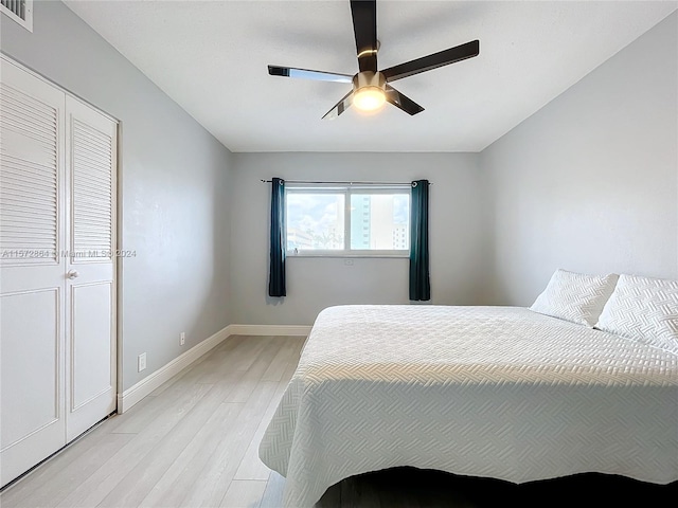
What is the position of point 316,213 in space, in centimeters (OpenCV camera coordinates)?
(-30, -54, 418)

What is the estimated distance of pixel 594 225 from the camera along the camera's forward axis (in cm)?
228

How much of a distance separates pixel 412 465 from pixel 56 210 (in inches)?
83.5

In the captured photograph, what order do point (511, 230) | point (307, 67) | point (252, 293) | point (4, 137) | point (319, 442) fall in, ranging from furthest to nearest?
point (252, 293) > point (511, 230) > point (307, 67) > point (4, 137) > point (319, 442)

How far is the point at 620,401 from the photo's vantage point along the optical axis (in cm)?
117

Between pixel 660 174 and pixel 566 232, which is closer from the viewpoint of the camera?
pixel 660 174

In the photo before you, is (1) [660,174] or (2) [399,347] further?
(1) [660,174]

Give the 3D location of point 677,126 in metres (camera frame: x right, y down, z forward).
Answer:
(1.81, -0.68, 1.70)

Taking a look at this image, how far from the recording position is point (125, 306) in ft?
7.13

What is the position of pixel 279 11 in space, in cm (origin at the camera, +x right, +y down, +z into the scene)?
(-32, -131, 171)

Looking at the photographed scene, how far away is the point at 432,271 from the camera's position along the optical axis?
410 cm

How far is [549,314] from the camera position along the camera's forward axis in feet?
7.33

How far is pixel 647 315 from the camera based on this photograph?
5.20 feet

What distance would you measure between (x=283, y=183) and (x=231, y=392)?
2543 mm

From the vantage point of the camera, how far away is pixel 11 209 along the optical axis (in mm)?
1464

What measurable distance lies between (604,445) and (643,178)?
161cm

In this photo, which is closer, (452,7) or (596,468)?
(596,468)

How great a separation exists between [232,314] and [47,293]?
2.58 m

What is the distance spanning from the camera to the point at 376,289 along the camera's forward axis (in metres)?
4.12

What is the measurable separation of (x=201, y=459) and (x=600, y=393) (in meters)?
1.82

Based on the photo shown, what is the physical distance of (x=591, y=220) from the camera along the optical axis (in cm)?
231

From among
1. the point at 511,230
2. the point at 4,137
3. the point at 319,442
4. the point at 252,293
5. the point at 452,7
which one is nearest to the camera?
the point at 319,442

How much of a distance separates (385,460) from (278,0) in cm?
219
